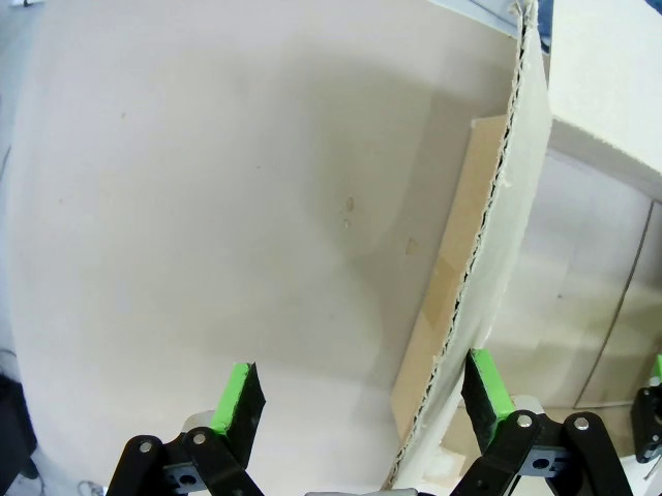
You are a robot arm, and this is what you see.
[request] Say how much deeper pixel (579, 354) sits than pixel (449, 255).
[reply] Around 0.051 m
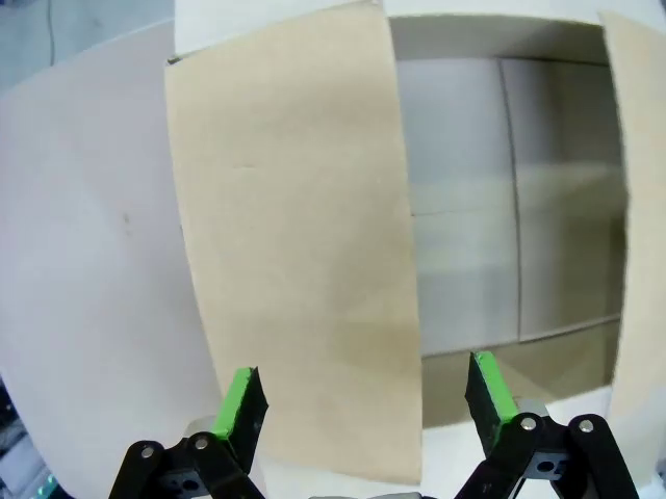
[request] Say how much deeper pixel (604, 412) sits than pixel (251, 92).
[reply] Around 0.054 m
